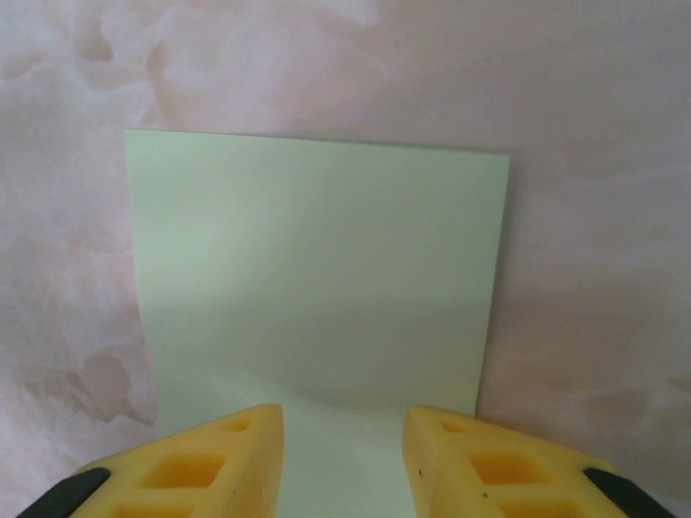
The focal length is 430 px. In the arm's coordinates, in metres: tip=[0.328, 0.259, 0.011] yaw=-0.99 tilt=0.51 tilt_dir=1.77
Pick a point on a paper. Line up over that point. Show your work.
Paper: pixel (315, 275)
Going straight down, the gripper lands at: (358, 411)
Gap right in the image ≈ -0.011 m
Gap up in the image ≈ 0.031 m
Image right, in the arm's axes = (cos(yaw), sin(yaw)) = (cos(-0.99), sin(-0.99)) = (0.549, -0.836)
Image up, in the arm's axes = (-sin(yaw), cos(yaw)) = (0.836, 0.549)
Move = gap right × image right + gap up × image up = -0.011 × (0.549, -0.836) + 0.031 × (0.836, 0.549) = (0.020, 0.026) m
Target = tip + move = (0.328, 0.259) + (0.020, 0.026) = (0.348, 0.285) m
Length of the move = √(0.020² + 0.026²) = 0.033 m
Lined up before moving (within 0.02 m)? 0.033 ≥ 0.02, so no
